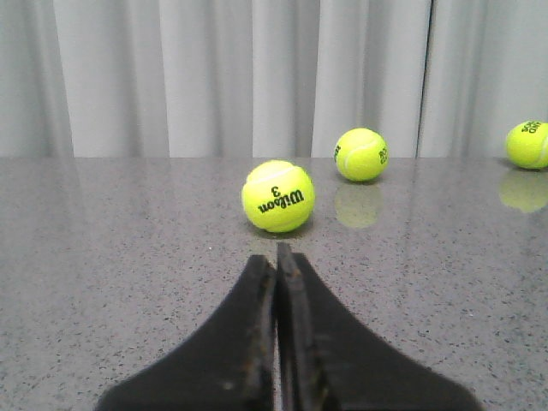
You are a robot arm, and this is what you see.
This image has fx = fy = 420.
<question>Less than 0.8 metres between the lens and point (318, 231)?
A) Yes
B) No</question>
<answer>A</answer>
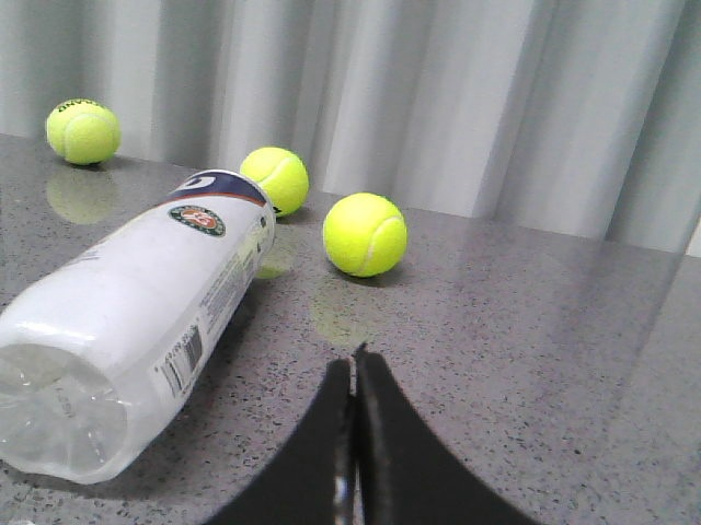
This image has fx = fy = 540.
<question>Less than 0.5 metres between the lens and point (128, 140)?
A) No
B) Yes</question>
<answer>A</answer>
